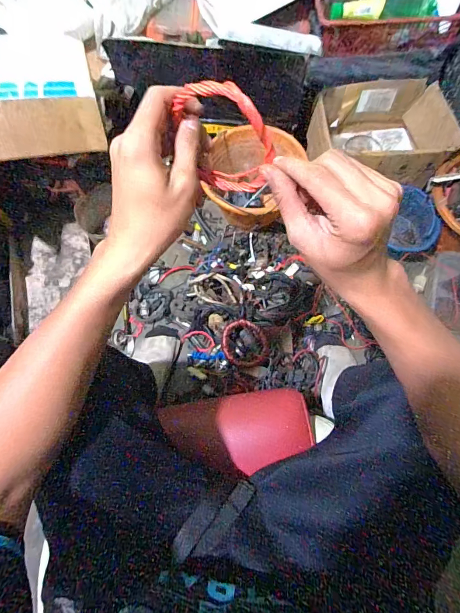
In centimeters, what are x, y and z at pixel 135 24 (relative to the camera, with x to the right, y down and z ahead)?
(-21.6, -64.6, 79.8)

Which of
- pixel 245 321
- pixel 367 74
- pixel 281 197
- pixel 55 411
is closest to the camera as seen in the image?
pixel 281 197

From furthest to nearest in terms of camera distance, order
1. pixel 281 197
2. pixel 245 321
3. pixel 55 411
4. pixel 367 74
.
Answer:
1. pixel 367 74
2. pixel 245 321
3. pixel 55 411
4. pixel 281 197

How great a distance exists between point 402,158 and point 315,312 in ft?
1.319

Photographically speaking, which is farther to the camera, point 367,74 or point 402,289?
point 367,74

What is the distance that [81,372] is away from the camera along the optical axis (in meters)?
0.294

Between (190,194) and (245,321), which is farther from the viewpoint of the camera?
(245,321)

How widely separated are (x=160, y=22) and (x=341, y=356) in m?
0.884

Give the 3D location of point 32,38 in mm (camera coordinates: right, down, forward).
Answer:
(-425, -576, 748)

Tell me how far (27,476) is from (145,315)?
0.598 m

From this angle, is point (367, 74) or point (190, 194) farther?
point (367, 74)

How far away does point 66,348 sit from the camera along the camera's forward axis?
0.282m

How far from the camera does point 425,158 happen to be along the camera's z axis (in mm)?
787

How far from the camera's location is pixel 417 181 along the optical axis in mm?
864

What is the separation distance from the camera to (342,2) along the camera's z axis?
2.511 feet

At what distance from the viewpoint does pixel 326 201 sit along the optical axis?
0.773 feet

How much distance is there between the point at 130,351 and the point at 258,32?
71.9cm

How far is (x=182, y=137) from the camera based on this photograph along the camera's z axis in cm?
27.4

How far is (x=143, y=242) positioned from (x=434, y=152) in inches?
30.98

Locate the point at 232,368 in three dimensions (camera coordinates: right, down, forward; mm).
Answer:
(5, 137, 770)

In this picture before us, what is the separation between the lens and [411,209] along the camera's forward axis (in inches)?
35.58

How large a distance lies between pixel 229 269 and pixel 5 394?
580 millimetres

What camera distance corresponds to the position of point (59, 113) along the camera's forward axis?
2.138 ft
